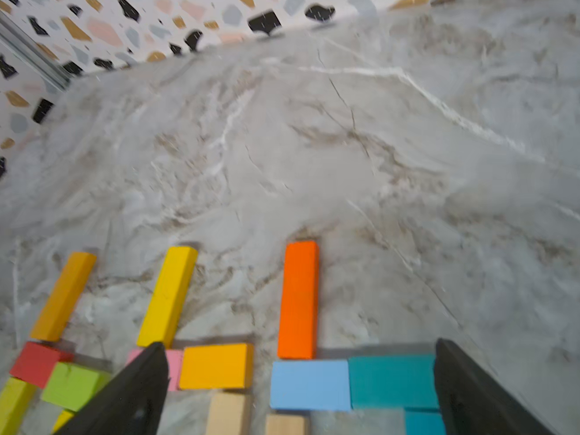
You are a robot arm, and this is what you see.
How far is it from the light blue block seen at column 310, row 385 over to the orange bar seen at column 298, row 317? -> Roughly 4.5 centimeters.
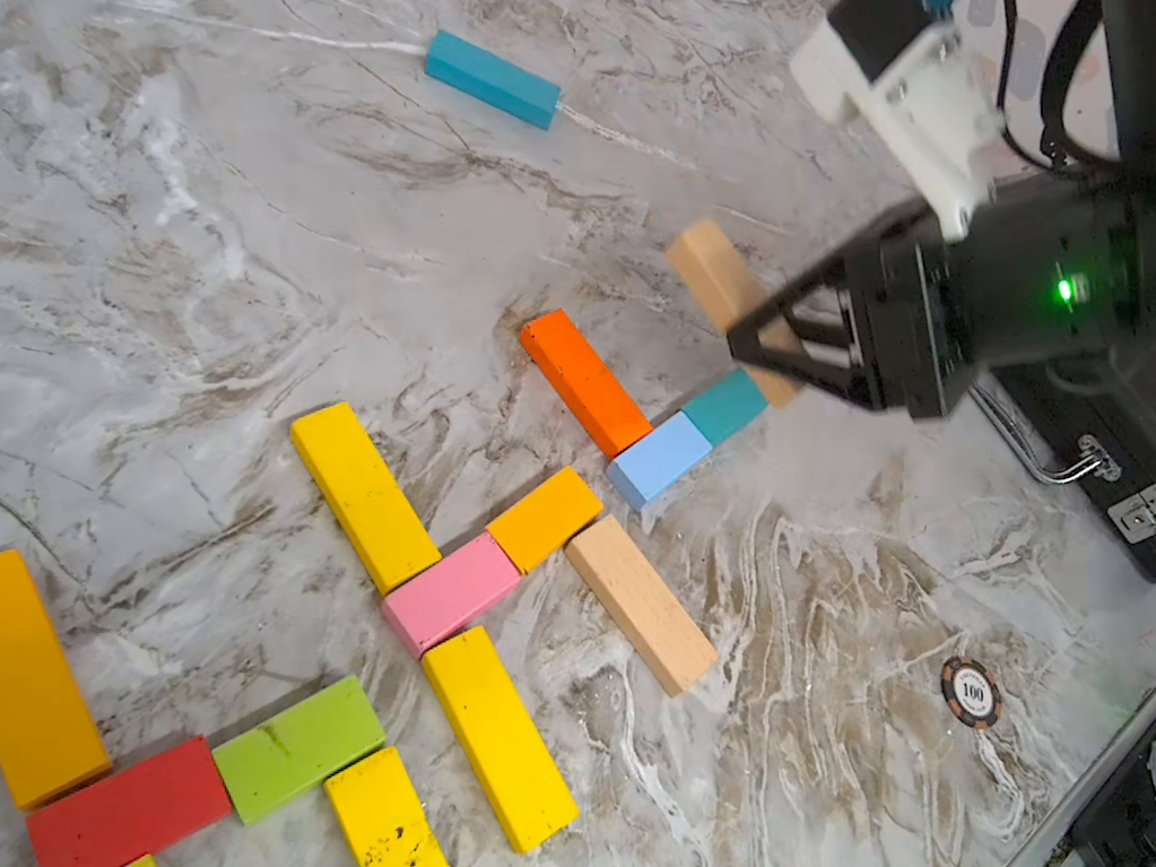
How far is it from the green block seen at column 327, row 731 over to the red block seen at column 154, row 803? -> Roughly 6.3 centimeters.
